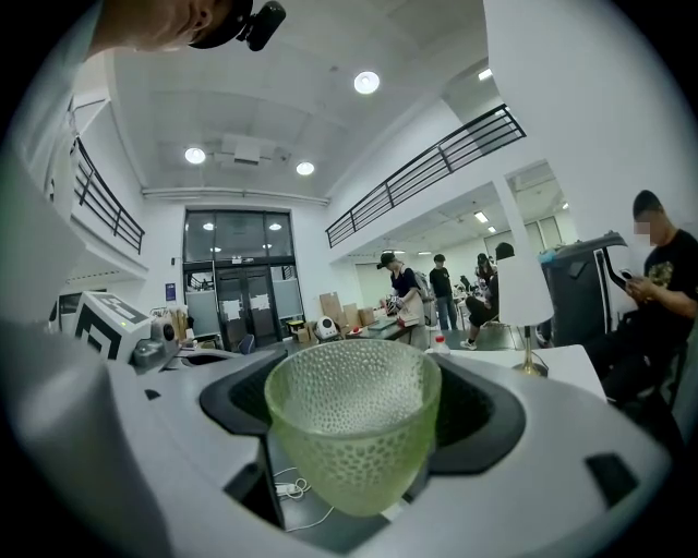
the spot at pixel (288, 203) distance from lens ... 525 centimetres
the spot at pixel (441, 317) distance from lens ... 312 centimetres
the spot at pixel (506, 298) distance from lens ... 37 centimetres
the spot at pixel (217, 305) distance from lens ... 376 centimetres
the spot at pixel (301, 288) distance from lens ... 513 centimetres
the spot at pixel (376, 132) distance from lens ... 339 centimetres
